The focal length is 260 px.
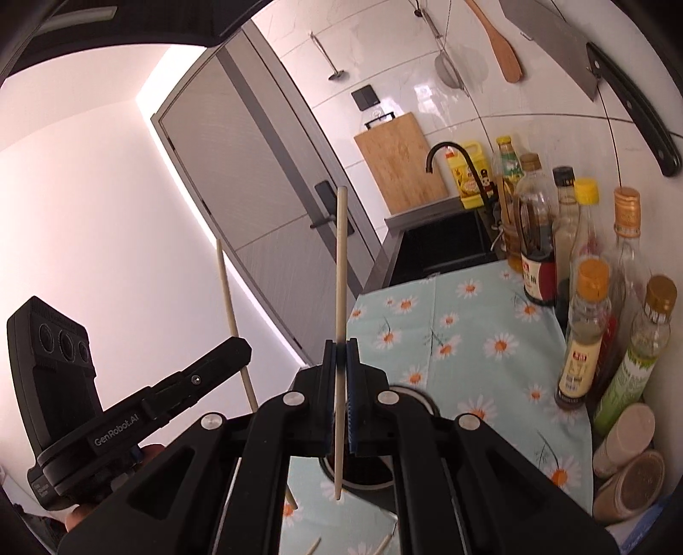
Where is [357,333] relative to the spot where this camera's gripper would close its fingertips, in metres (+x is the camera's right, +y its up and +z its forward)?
(0.041, -0.078, 0.469)

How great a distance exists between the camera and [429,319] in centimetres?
51.8

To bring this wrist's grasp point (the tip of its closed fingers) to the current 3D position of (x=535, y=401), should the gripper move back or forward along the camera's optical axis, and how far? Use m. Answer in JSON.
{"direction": "forward", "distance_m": 0.124}

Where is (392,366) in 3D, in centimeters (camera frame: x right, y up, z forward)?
(10.0, -15.2, 46.1)

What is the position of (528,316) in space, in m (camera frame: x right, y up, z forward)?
(0.337, -0.059, 0.374)

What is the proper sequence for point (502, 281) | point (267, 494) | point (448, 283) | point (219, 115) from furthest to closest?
point (219, 115) → point (448, 283) → point (502, 281) → point (267, 494)

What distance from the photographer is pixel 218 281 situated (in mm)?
1532

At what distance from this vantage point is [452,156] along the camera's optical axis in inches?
32.28

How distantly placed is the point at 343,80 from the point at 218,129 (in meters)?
0.703

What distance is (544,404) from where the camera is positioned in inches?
9.41

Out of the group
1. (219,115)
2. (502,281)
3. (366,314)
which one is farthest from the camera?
(219,115)

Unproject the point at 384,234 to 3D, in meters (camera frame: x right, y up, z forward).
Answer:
(0.206, 0.221, 1.160)

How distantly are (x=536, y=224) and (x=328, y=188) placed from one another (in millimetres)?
929

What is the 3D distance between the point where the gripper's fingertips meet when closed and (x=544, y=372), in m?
0.343

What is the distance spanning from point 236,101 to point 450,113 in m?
0.971

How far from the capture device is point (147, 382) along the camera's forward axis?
3.366ft

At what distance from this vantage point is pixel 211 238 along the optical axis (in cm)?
151.7

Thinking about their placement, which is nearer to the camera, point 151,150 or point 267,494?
point 267,494

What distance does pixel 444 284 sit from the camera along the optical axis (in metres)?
0.586

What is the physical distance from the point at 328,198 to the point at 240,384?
1212mm

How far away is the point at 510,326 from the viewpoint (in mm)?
384

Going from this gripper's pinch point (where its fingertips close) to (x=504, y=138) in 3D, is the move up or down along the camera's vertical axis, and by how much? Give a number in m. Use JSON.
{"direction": "up", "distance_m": 0.367}

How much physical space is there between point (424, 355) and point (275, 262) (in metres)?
1.183

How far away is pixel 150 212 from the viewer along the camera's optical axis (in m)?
1.187

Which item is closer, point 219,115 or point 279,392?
point 219,115

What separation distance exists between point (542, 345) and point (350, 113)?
3.278 ft

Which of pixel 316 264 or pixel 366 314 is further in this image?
pixel 316 264
